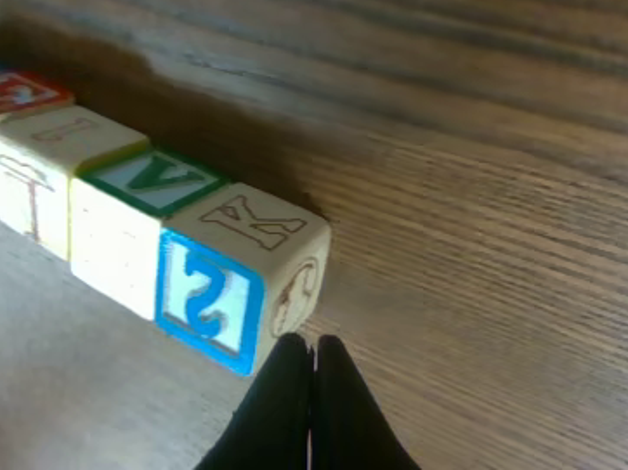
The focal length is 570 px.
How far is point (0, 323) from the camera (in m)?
0.242
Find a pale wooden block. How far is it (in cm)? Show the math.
Pixel: (56, 143)
Opposite edges: (11, 224), (88, 111)
Size in the image = √((88 - 11)² + (224 - 111)²) = 137 px
True size ≈ 3.8 cm
Depth = focal length · true size / size in the image = 570 · 3.8 / 137 = 15.8 cm
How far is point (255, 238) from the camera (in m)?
0.130
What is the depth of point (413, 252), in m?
0.133
